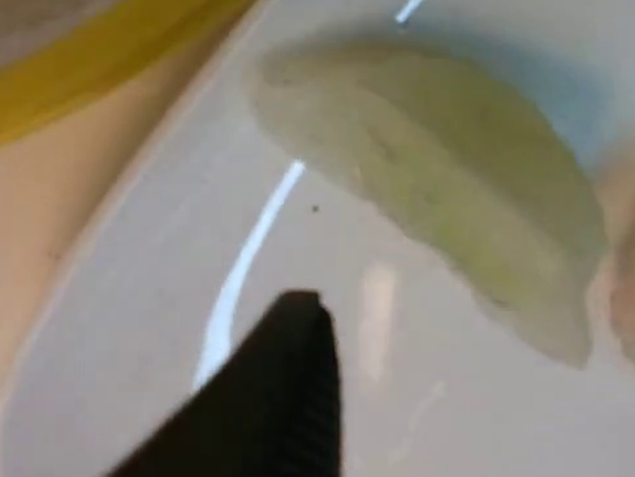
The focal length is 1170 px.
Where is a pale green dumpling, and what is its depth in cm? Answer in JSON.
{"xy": [387, 112], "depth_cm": 17.3}
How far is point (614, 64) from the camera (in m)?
0.186
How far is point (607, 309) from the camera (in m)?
0.196
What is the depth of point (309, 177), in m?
0.185
